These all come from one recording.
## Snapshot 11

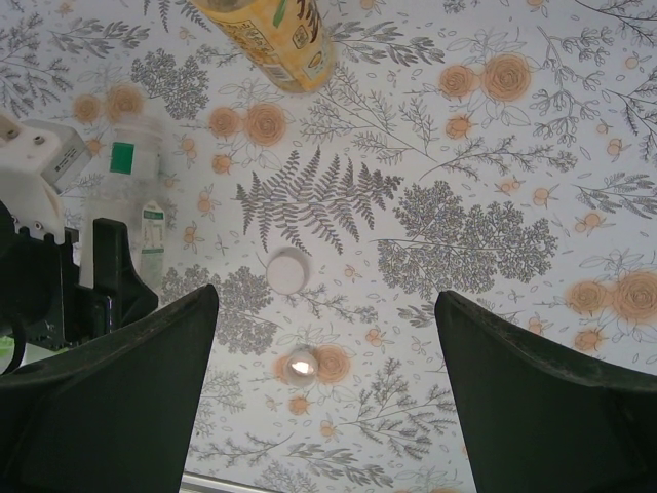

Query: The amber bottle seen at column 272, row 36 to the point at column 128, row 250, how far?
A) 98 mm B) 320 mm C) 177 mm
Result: C
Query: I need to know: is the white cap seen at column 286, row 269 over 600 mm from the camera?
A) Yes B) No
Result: B
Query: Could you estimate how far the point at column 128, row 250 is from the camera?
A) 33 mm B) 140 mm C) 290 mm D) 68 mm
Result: C
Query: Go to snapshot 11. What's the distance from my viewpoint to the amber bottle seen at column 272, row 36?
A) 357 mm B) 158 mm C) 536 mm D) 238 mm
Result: D
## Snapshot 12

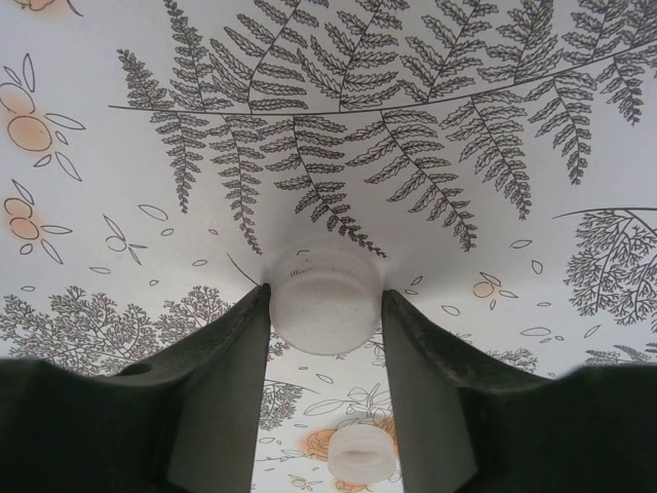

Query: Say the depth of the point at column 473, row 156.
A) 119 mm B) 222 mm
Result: A
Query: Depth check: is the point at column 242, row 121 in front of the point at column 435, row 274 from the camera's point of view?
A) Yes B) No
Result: A
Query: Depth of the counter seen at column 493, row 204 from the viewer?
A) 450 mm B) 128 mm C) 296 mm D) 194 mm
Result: B
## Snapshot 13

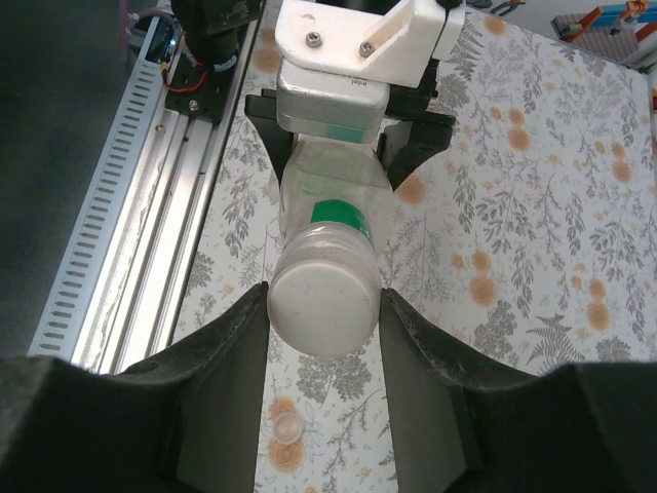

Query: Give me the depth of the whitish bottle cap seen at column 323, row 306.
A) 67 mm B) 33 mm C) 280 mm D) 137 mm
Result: D
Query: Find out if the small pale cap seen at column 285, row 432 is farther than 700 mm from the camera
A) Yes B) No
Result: B
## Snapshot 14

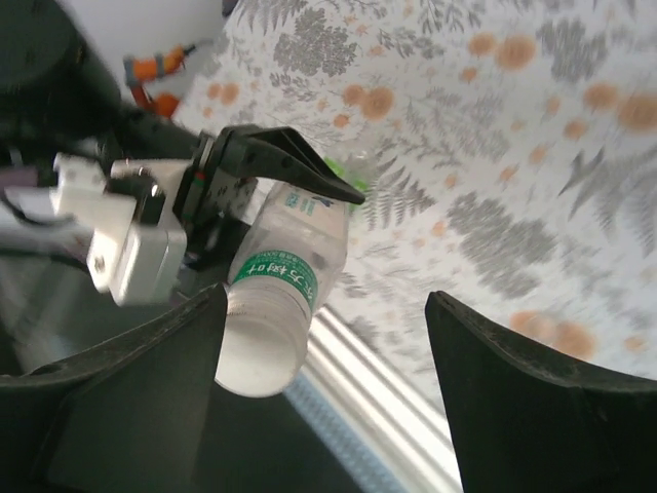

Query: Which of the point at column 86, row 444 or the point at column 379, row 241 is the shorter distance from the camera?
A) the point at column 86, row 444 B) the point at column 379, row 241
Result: A
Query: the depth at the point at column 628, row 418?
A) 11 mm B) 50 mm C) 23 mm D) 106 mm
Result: B
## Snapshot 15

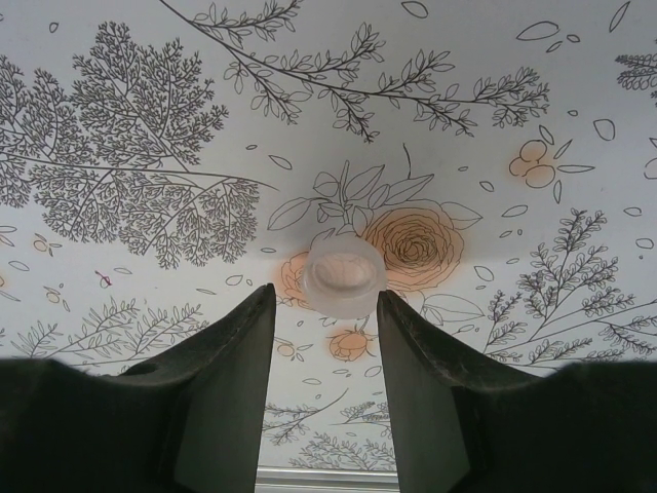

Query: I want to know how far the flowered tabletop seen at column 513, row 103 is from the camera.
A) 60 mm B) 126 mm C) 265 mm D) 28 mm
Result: B
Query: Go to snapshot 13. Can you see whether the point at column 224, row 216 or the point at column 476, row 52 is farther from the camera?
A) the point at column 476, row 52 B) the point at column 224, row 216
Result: A
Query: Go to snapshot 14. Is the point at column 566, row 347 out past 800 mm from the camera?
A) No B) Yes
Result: A
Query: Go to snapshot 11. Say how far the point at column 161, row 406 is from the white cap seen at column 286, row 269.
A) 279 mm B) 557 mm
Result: A
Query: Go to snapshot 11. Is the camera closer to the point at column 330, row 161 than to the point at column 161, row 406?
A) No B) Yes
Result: A
